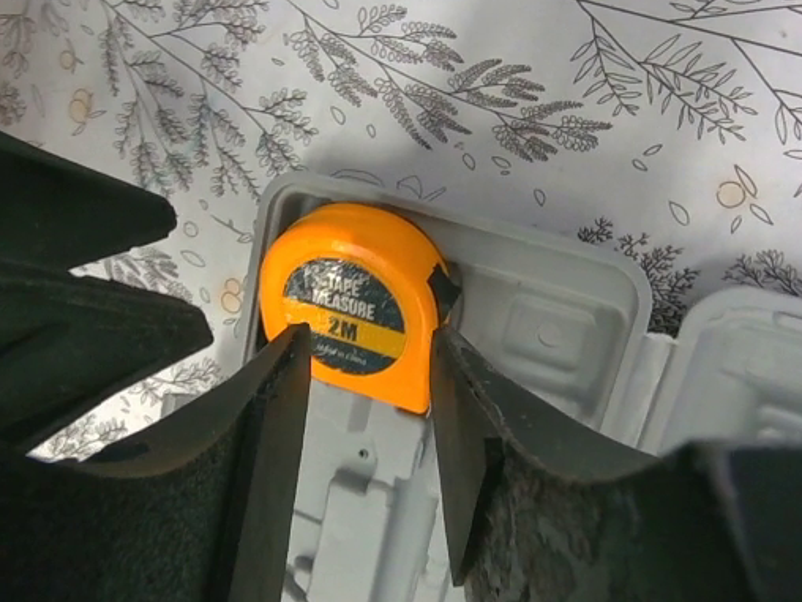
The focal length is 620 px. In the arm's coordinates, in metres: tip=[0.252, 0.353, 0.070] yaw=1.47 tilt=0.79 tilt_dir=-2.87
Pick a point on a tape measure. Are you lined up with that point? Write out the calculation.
Tape measure: pixel (354, 270)
Going straight down, the gripper lands at: (404, 314)
Offset right in the picture ≈ -0.014 m
Offset up in the picture ≈ 0.012 m
Picture right, in the arm's axes = (cos(yaw), sin(yaw)) = (cos(1.47), sin(1.47)) = (0.101, 0.995)
Picture up, in the arm's axes = (-sin(yaw), cos(yaw)) = (-0.995, 0.101)
Move = offset right · picture right + offset up · picture up = -0.014 · (0.101, 0.995) + 0.012 · (-0.995, 0.101) = (-0.013, -0.013) m
Goal = tip + move = (0.252, 0.353) + (-0.013, -0.013) = (0.239, 0.340) m
Distance to move = √((-0.013)² + (-0.013)²) = 0.018 m
Lined up (within 0.02 m)? 0.018 < 0.02, so yes
